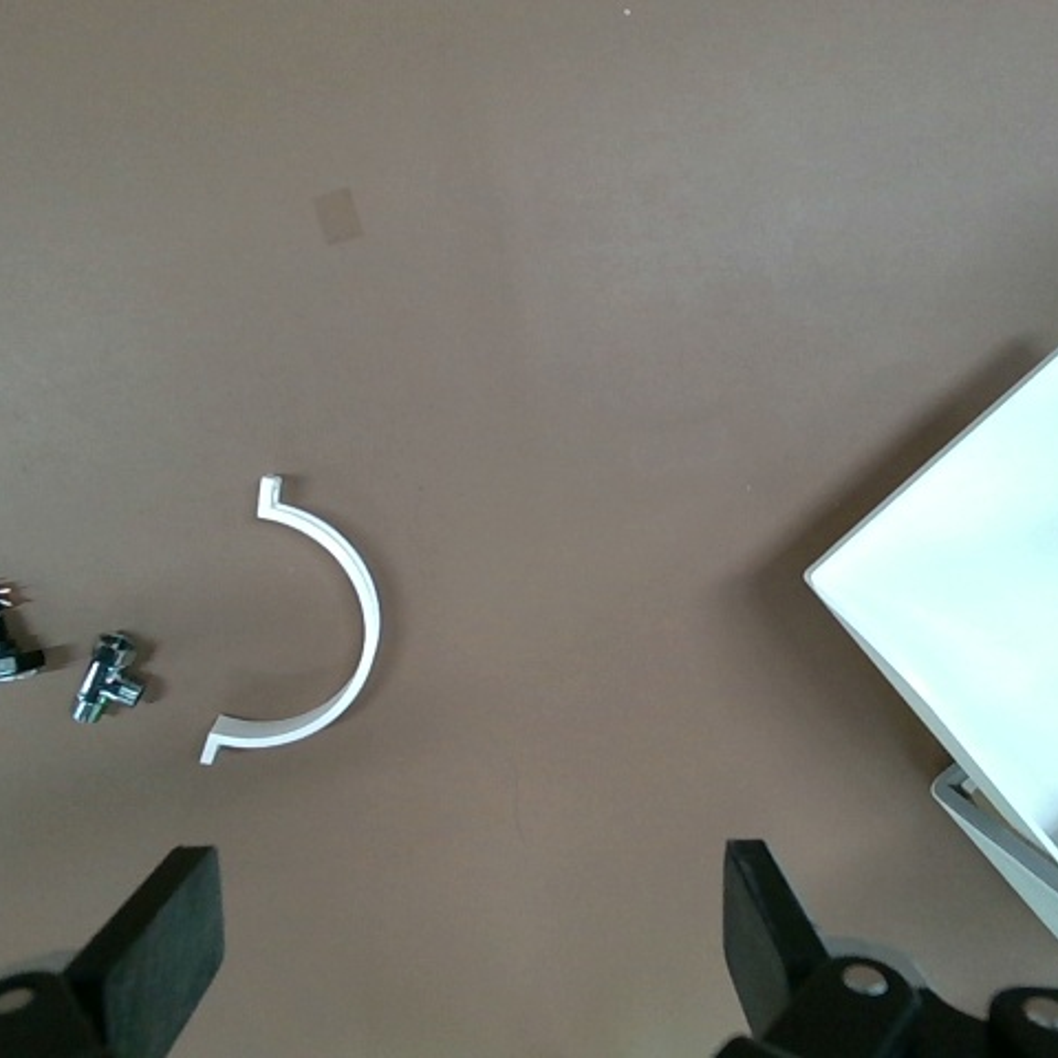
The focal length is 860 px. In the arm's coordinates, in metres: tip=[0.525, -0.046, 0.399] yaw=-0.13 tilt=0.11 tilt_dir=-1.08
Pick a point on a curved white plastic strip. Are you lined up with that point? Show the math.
Curved white plastic strip: at (232, 732)
Where the gripper would land: (474, 523)
Gap right in the image ≈ -0.165 m
Gap up in the image ≈ -0.134 m
Image right, in the arm's axes = (cos(yaw), sin(yaw)) = (cos(-0.13), sin(-0.13)) = (0.992, -0.130)
Image up, in the arm's axes = (-sin(yaw), cos(yaw)) = (0.130, 0.992)
Move = gap right × image right + gap up × image up = -0.165 × (0.992, -0.130) + (-0.134) × (0.130, 0.992) = (-0.181, -0.111) m
Target = tip + move = (0.525, -0.046) + (-0.181, -0.111) = (0.344, -0.157) m
Length of the move = √((-0.181)² + (-0.111)²) = 0.212 m
Lined up (within 0.02 m)? 0.212 ≥ 0.02, so no
